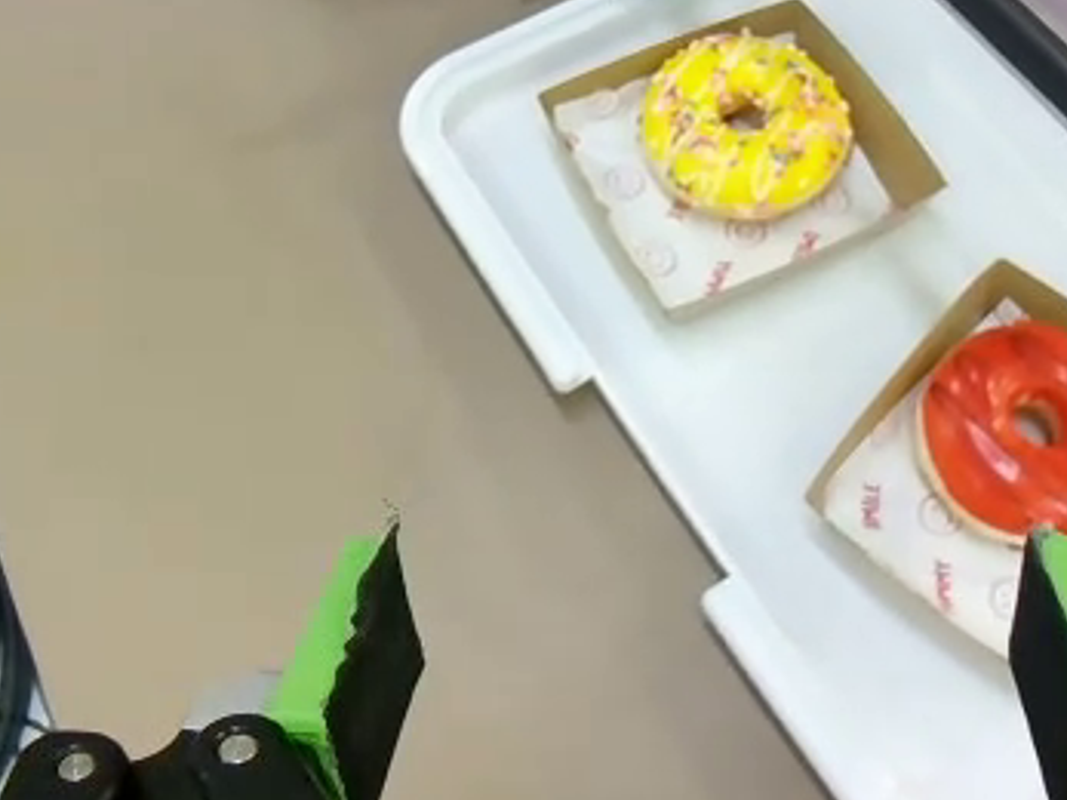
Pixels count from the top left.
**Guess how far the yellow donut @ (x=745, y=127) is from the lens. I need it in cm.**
about 53 cm

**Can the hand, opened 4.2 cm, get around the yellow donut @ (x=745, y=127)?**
no

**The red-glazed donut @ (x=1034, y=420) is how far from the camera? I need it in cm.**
about 44 cm

